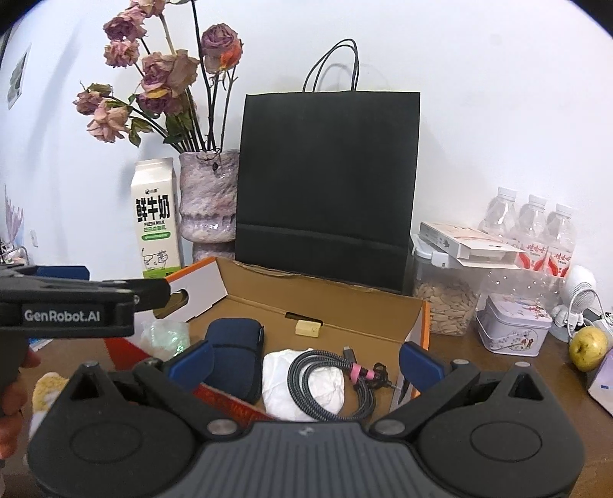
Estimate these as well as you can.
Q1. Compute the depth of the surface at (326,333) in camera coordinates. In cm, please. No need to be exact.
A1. Maybe 38 cm.

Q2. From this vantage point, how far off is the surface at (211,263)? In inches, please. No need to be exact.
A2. Depth: 17 in.

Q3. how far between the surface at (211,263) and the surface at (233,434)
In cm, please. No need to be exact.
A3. Looks like 40 cm.

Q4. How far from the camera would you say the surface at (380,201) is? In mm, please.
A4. 338 mm from the camera.

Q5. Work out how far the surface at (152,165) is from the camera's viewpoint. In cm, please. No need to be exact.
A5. Roughly 40 cm.

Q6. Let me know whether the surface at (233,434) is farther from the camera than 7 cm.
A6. No

